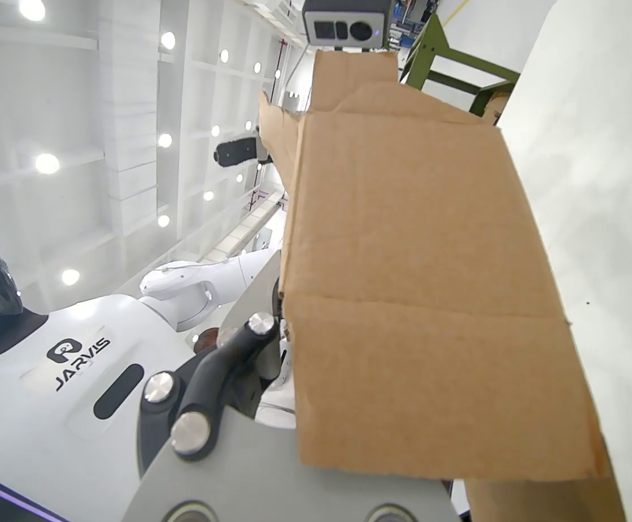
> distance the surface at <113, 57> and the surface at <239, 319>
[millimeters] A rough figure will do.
4774 millimetres.
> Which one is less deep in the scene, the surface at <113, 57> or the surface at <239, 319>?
The surface at <239, 319>.
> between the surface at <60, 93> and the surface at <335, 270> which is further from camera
The surface at <60, 93>.
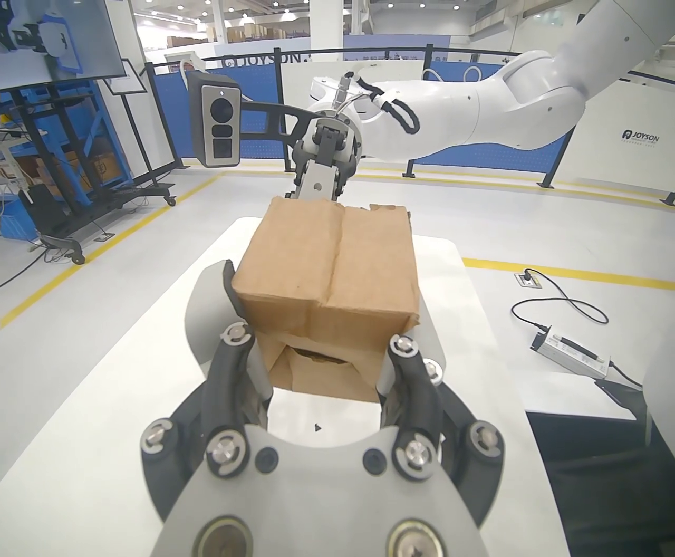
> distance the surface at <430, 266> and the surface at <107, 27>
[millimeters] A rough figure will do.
2918 millimetres.
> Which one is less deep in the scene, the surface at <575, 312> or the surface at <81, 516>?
The surface at <81, 516>.
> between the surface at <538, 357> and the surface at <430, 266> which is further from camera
The surface at <538, 357>.
